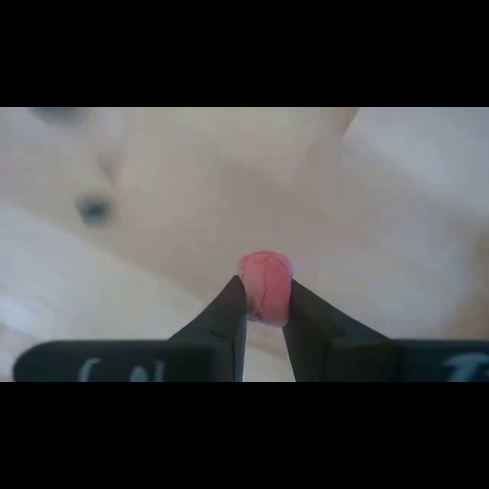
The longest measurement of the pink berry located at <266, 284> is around 27 millimeters.
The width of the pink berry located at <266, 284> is 17 millimeters.
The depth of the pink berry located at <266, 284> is 90 millimeters.
